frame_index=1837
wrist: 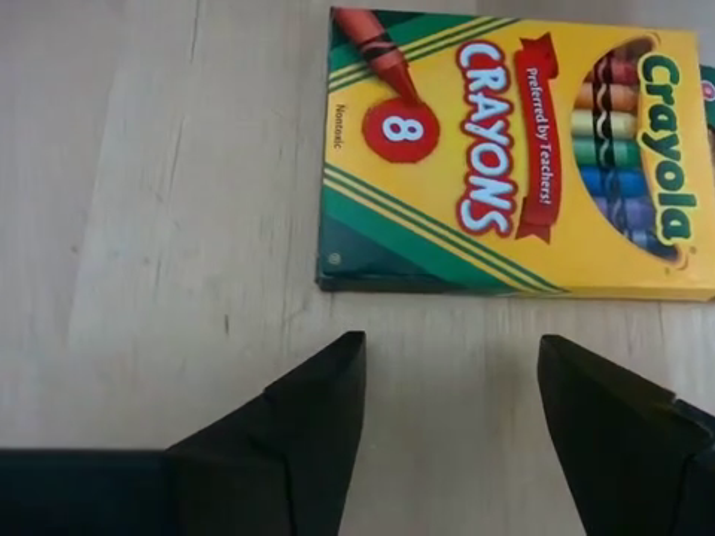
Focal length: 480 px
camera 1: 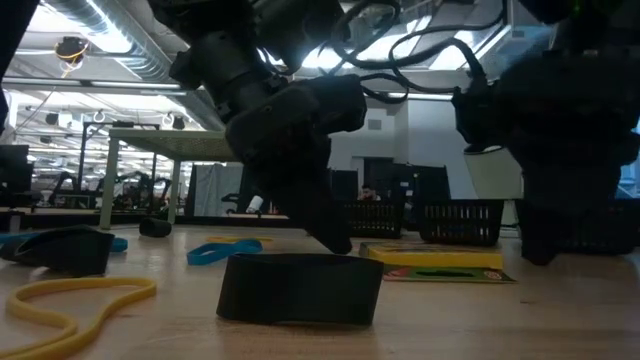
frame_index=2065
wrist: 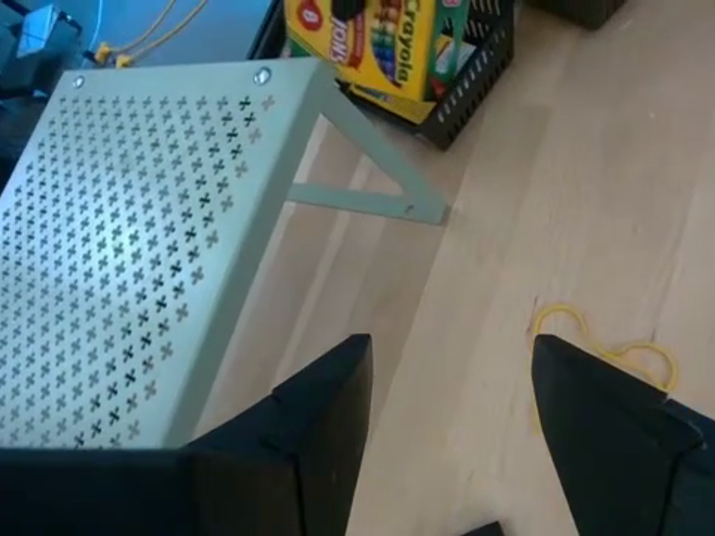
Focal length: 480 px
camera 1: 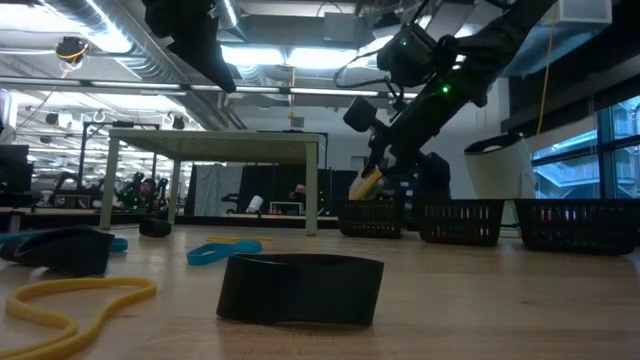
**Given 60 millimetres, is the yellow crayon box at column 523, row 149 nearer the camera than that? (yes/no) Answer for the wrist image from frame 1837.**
No.

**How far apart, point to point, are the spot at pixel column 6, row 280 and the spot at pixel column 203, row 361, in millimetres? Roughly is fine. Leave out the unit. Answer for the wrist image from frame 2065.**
168

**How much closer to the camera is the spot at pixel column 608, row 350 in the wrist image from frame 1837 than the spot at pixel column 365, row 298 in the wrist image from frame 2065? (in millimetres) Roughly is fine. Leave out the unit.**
233

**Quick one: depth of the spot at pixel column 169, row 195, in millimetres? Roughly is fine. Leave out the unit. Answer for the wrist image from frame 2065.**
233

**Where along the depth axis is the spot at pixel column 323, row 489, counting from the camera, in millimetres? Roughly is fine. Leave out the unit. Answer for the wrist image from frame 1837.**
74

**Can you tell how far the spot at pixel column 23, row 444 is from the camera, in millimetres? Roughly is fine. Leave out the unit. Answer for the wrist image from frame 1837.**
104

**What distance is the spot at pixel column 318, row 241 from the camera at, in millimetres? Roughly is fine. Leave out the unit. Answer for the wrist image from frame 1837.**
113

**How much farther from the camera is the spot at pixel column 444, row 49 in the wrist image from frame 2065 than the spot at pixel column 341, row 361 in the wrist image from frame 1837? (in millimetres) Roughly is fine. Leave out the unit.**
238

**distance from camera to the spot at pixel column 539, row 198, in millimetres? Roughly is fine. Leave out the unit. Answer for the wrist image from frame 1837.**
110

